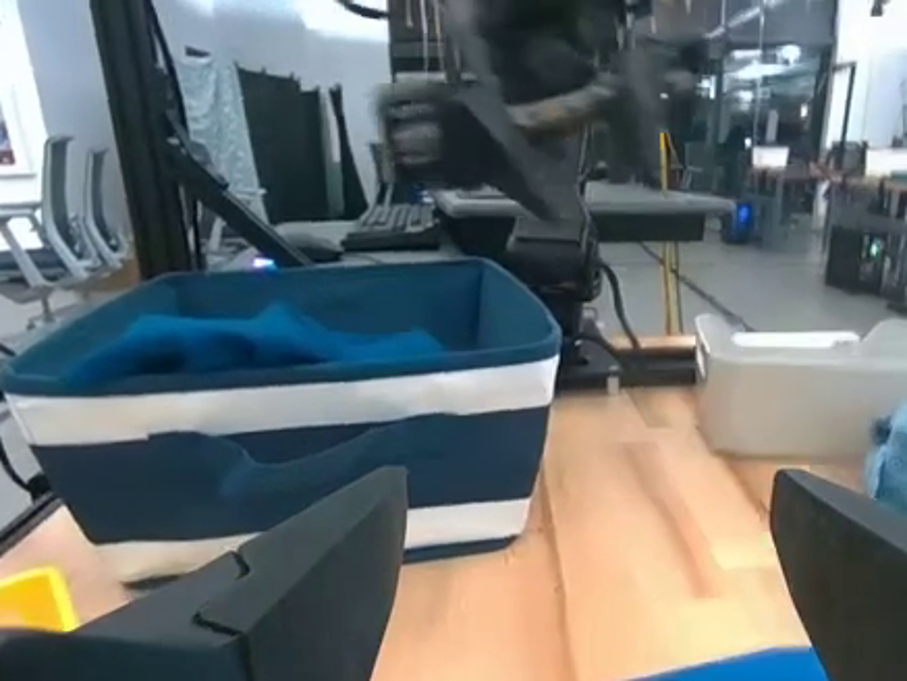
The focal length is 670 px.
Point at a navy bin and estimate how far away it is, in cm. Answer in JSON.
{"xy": [181, 455], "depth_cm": 33.3}
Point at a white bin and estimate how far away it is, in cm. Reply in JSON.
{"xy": [800, 387], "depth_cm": 50.0}
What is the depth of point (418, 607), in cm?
35.6
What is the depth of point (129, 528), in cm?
34.7
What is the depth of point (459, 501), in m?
0.375
